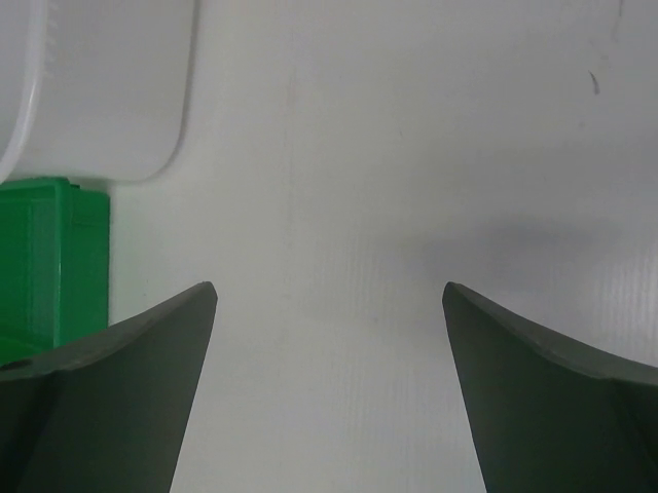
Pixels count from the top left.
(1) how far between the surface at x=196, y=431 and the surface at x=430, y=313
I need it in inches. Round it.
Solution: 11
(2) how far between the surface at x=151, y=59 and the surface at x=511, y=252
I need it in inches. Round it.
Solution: 13
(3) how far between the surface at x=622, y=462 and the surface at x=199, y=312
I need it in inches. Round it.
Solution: 5
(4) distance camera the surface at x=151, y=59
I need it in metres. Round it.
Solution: 0.35
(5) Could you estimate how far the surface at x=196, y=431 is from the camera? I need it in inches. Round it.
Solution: 16
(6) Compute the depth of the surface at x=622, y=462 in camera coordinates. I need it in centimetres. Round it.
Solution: 6
